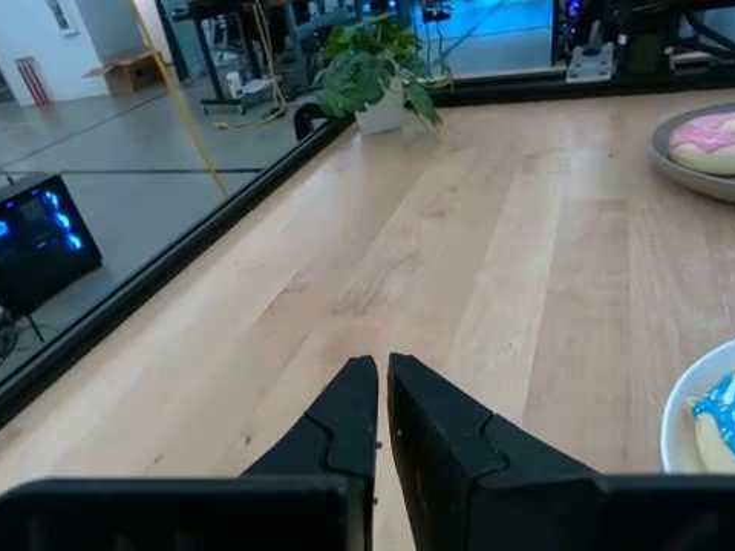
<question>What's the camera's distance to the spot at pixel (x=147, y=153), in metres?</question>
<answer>about 3.720 m</answer>
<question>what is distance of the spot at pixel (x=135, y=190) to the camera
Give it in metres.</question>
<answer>about 3.088 m</answer>
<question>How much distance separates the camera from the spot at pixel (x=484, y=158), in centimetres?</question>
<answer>about 53.5 cm</answer>
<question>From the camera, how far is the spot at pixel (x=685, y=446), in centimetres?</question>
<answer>about 21.0 cm</answer>
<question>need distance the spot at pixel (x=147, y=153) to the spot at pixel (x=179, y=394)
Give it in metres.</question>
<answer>about 3.898 m</answer>
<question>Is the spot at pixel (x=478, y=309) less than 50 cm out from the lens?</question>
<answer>yep</answer>
